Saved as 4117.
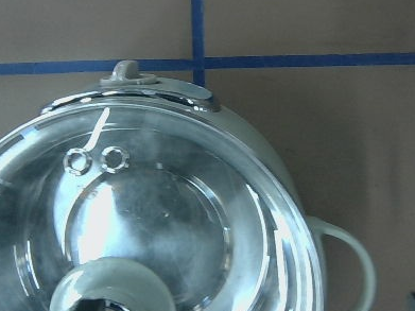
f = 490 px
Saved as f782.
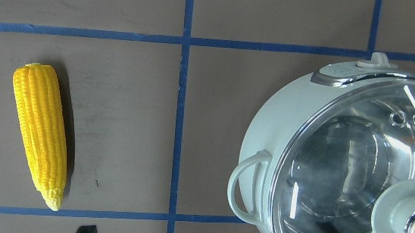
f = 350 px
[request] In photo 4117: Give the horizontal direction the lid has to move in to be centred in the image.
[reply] right
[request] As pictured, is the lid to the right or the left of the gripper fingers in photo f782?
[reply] right
